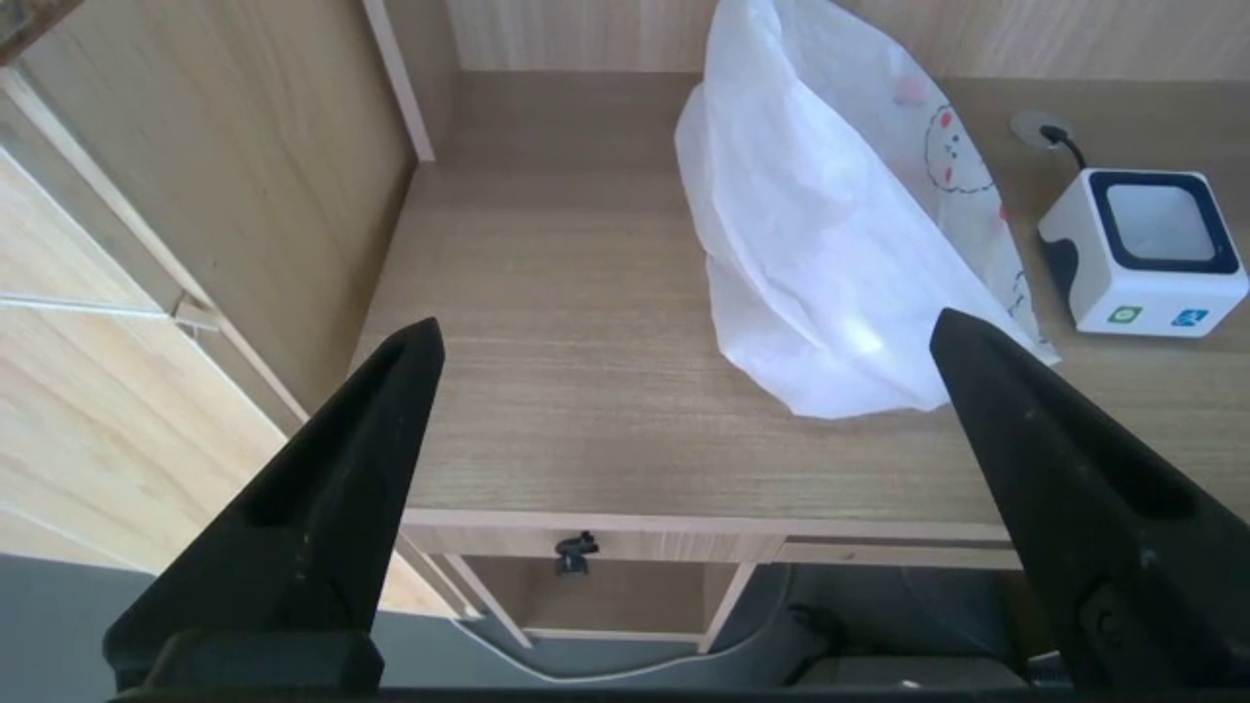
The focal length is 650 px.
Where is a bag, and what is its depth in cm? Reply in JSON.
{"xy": [840, 184], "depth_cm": 39.1}
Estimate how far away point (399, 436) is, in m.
0.110
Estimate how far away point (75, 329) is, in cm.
37.5
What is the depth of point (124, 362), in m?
0.401
